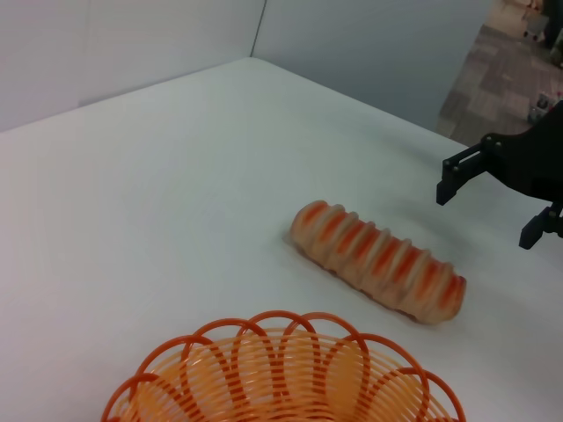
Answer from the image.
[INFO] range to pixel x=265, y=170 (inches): 20.7
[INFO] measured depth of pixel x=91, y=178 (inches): 16.9
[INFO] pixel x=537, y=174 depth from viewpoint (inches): 15.9
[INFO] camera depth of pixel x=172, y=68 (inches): 25.4
